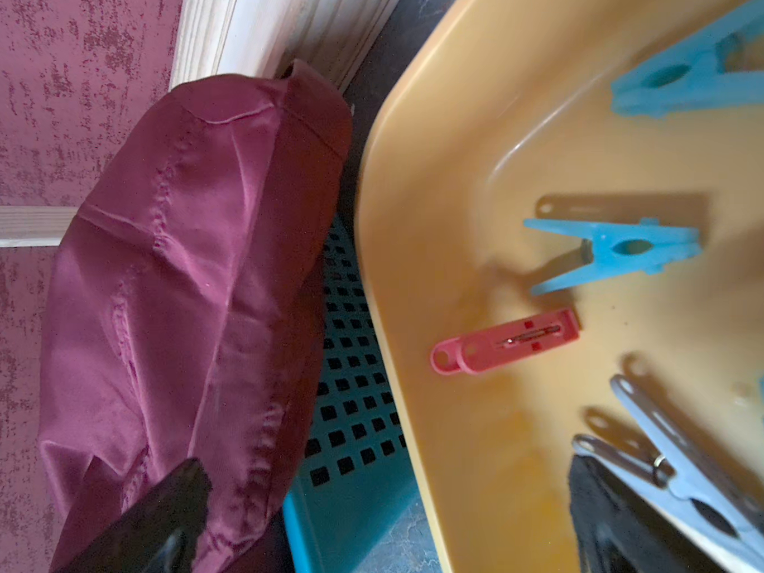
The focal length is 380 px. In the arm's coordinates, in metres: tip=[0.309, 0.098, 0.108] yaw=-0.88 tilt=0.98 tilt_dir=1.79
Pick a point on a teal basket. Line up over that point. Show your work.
Teal basket: at (354, 490)
Where the gripper would land: (571, 393)
Error right in the image ≈ -0.052 m
Error up in the image ≈ -0.039 m
Image right, in the arm's axes = (cos(yaw), sin(yaw)) = (cos(-0.88), sin(-0.88)) = (0.637, -0.771)
Image up, in the arm's axes = (-sin(yaw), cos(yaw)) = (0.771, 0.637)
Move = error right × image right + error up × image up = -0.052 × (0.637, -0.771) + (-0.039) × (0.771, 0.637) = (-0.063, 0.015) m
Target = tip + move = (0.309, 0.098) + (-0.063, 0.015) = (0.246, 0.113) m
Distance to move = √((-0.063)² + 0.015²) = 0.065 m
Lined up already (within 0.02 m)? 0.065 ≥ 0.02, so no
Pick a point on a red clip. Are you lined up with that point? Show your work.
Red clip: at (474, 352)
Where the gripper would land: (571, 393)
Error right in the image ≈ -0.008 m
Error up in the image ≈ 0.022 m
Image right, in the arm's axes = (cos(yaw), sin(yaw)) = (cos(-0.88), sin(-0.88)) = (0.637, -0.771)
Image up, in the arm's axes = (-sin(yaw), cos(yaw)) = (0.771, 0.637)
Move = error right × image right + error up × image up = -0.008 × (0.637, -0.771) + 0.022 × (0.771, 0.637) = (0.012, 0.020) m
Target = tip + move = (0.309, 0.098) + (0.012, 0.020) = (0.321, 0.118) m
Distance to move = √(0.012² + 0.020²) = 0.023 m
Lined up (within 0.02 m)? 0.023 ≥ 0.02, so no
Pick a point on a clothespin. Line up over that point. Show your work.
Clothespin: at (682, 81)
Where the gripper would land: (571, 393)
Error right in the image ≈ 0.034 m
Error up in the image ≈ 0.101 m
Image right, in the arm's axes = (cos(yaw), sin(yaw)) = (cos(-0.88), sin(-0.88)) = (0.637, -0.771)
Image up, in the arm's axes = (-sin(yaw), cos(yaw)) = (0.771, 0.637)
Move = error right × image right + error up × image up = 0.034 × (0.637, -0.771) + 0.101 × (0.771, 0.637) = (0.100, 0.038) m
Target = tip + move = (0.309, 0.098) + (0.100, 0.038) = (0.409, 0.136) m
Distance to move = √(0.100² + 0.038²) = 0.107 m
Lined up already (within 0.02 m)? 0.107 ≥ 0.02, so no
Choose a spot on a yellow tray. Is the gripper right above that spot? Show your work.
Yellow tray: at (499, 141)
Where the gripper would land: (571, 393)
Error right in the image ≈ -0.028 m
Error up in the image ≈ 0.095 m
Image right, in the arm's axes = (cos(yaw), sin(yaw)) = (cos(-0.88), sin(-0.88)) = (0.637, -0.771)
Image up, in the arm's axes = (-sin(yaw), cos(yaw)) = (0.771, 0.637)
Move = error right × image right + error up × image up = -0.028 × (0.637, -0.771) + 0.095 × (0.771, 0.637) = (0.055, 0.082) m
Target = tip + move = (0.309, 0.098) + (0.055, 0.082) = (0.364, 0.180) m
Distance to move = √(0.055² + 0.082²) = 0.099 m
Lined up (within 0.02 m)? 0.099 ≥ 0.02, so no
